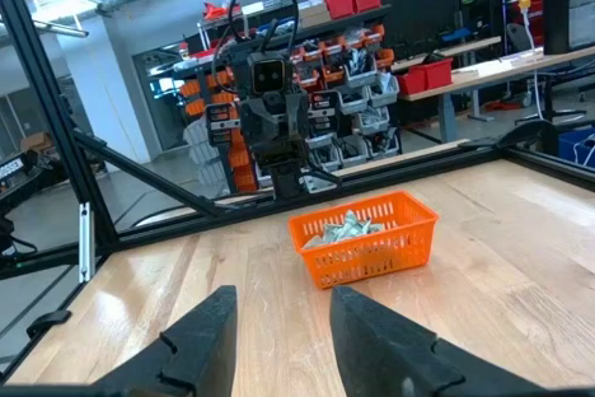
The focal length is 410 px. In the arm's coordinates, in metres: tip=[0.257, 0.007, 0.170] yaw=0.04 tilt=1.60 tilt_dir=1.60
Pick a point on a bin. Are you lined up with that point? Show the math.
Bin: at (366, 239)
Going straight down, the gripper lands: below the image
Error right in the image ~ 0.088 m
Error up in the image ~ 0.304 m
Image right, in the arm's axes = (cos(yaw), sin(yaw)) = (cos(0.04), sin(0.04)) = (0.999, 0.040)
Image up, in the arm's axes = (-sin(yaw), cos(yaw)) = (-0.040, 0.999)
Move = error right * image right + error up * image up = 0.088 * (0.999, 0.040) + 0.304 * (-0.040, 0.999) = (0.076, 0.307) m
Target = tip + move = (0.257, 0.007) + (0.076, 0.307) = (0.333, 0.314) m
Length of the move = sqrt(0.076**2 + 0.307**2) = 0.316 m
Lined up (within 0.02 m)? 0.316 >= 0.02, so no
